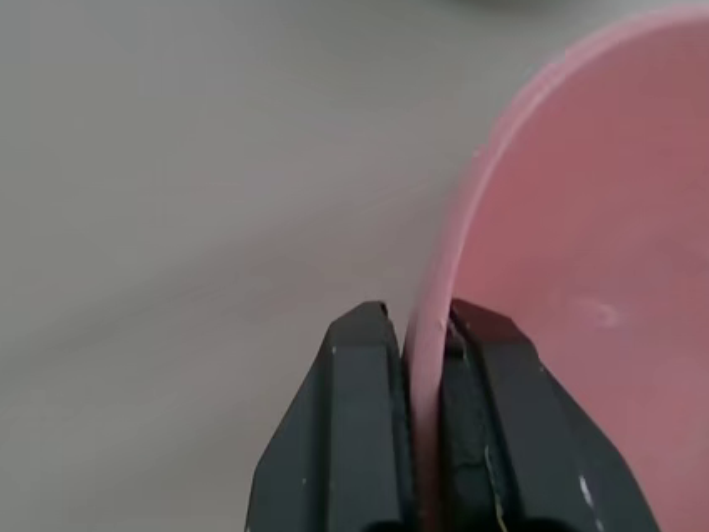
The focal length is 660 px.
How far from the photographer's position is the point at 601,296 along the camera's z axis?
13.3 cm

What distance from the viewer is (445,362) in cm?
7.5

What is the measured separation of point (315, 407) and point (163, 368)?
0.084 m

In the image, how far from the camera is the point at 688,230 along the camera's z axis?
133 mm

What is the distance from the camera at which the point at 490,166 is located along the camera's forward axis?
3.16 inches

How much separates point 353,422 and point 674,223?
9.6 centimetres

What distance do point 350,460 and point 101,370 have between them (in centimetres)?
9.6

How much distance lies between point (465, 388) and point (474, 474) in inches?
0.40

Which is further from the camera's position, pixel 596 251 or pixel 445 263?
pixel 596 251

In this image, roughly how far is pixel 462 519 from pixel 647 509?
0.017 m

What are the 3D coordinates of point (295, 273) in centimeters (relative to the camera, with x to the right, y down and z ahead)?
(-1.4, 0.2, 15.8)

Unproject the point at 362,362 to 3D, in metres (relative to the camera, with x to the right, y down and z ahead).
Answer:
(0.001, 0.010, 0.071)

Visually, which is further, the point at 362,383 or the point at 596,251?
the point at 596,251

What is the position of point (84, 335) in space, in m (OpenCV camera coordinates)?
(-0.059, 0.015, 0.144)

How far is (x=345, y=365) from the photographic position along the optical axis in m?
0.071

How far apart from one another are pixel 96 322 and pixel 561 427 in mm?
112

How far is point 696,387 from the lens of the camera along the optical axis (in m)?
0.136

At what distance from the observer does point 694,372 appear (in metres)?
0.136

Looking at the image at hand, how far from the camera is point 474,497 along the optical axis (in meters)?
0.063

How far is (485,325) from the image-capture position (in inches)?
3.04
